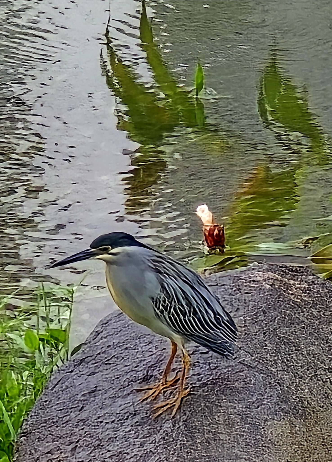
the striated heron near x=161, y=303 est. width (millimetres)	108
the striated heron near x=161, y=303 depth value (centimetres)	152.1
